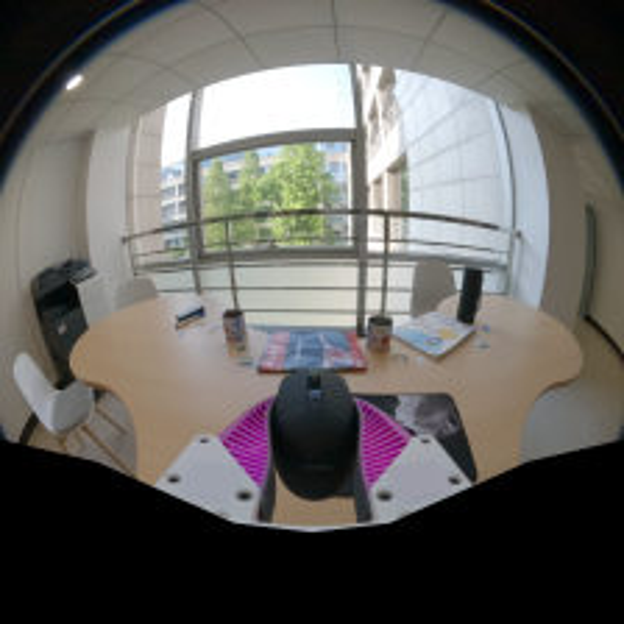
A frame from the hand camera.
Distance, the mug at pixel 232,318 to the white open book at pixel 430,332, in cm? In the real scene, the mug at pixel 232,318 and the white open book at pixel 430,332 are separated by 63.1 cm, point to point.
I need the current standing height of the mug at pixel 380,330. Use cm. The mug at pixel 380,330 rises 8.5 cm from the table.
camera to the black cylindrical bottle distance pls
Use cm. The camera is separated from the black cylindrical bottle by 74.2 cm.
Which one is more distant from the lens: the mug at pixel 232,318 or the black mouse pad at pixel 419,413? When the mug at pixel 232,318 and the black mouse pad at pixel 419,413 are compared by camera distance, the farther is the mug.
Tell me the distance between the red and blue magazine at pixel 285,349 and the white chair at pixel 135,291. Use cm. distance from the red and blue magazine at pixel 285,349 to the white chair at pixel 135,291 is roughly 142.1 cm
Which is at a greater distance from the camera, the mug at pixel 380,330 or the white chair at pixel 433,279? Between the mug at pixel 380,330 and the white chair at pixel 433,279, the greater distance from the camera belongs to the white chair.
